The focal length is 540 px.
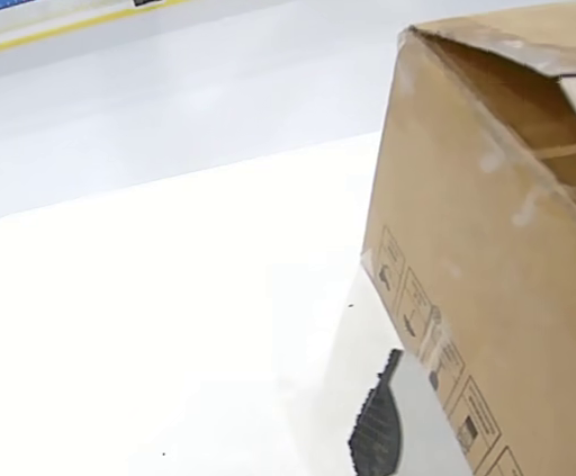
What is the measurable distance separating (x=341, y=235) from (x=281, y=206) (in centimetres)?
5.6

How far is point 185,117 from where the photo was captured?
1.93m

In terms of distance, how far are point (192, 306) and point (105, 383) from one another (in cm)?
8.6

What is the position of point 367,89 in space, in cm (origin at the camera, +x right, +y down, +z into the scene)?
(24.2, -47.9, 202.4)

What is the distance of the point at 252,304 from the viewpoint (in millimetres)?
388

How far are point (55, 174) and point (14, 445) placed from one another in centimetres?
157.2

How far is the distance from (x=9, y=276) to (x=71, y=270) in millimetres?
53

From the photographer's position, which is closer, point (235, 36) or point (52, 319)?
point (52, 319)

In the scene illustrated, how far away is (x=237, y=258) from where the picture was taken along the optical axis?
1.383ft

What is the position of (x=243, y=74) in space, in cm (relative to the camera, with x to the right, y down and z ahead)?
(-16.7, -59.7, 213.5)

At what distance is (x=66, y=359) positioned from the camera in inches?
13.45

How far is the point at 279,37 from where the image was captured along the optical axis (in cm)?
233.9

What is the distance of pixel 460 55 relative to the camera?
23.2 cm

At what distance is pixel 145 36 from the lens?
2.43m

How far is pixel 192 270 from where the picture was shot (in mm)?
409

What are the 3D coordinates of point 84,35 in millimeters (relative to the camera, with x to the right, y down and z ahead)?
(-909, -950, 2482)

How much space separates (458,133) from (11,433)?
288 millimetres

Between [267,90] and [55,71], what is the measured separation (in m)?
0.93

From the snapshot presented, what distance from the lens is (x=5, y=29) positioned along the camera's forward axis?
257.8 centimetres
